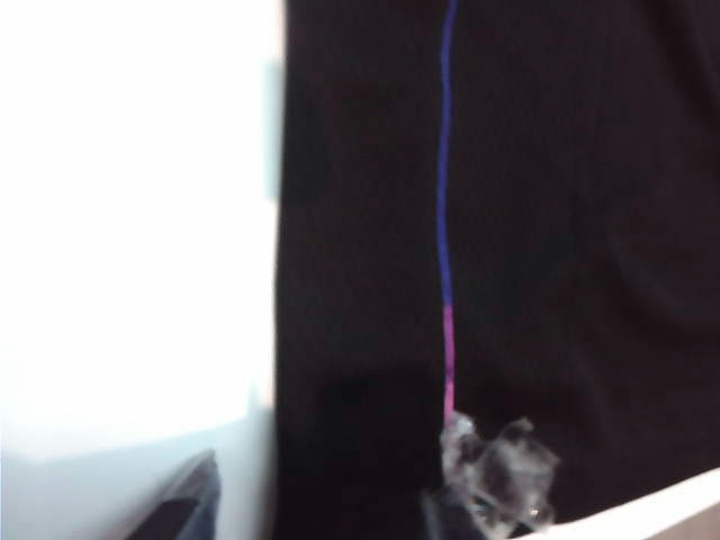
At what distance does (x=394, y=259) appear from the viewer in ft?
0.406

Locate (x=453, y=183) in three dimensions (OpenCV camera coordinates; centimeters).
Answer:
(2.2, -2.3, 13.6)

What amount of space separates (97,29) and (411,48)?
65mm

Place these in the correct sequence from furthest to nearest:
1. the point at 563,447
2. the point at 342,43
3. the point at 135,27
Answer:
the point at 563,447 > the point at 342,43 > the point at 135,27

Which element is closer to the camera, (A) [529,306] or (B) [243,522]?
(B) [243,522]

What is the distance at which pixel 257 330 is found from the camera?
0.109m

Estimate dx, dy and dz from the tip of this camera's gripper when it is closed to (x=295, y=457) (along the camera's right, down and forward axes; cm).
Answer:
(-0.8, 0.5, 2.5)

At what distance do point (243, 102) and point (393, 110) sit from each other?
36 millimetres

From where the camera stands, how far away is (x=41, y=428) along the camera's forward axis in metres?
0.090

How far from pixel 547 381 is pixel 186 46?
13.6 centimetres

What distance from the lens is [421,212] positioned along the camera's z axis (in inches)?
5.05

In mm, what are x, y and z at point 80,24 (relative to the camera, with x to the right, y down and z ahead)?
(-48, -41, 85)

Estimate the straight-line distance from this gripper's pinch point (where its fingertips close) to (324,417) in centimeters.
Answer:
2.6

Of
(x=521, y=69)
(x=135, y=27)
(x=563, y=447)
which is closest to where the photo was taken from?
(x=135, y=27)

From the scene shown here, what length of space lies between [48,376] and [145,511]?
0.034 meters

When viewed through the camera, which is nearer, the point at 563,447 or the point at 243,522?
the point at 243,522

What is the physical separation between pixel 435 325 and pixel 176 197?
0.234 feet

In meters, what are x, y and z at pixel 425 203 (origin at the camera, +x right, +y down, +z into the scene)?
(0.014, -0.017, 0.129)

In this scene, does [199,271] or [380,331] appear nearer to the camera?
[199,271]

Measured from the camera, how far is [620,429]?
19.0 centimetres

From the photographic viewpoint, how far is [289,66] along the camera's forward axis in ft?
0.346

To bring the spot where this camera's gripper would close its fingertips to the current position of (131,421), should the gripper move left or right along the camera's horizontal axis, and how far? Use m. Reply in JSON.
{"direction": "left", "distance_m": 0.036}

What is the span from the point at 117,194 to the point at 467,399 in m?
0.104

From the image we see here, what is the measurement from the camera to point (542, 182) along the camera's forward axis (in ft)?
0.494

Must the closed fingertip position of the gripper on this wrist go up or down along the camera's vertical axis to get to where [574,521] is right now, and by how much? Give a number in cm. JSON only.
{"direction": "down", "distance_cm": 5.1}

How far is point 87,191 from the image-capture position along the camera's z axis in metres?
0.089

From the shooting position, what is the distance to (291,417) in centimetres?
11.7
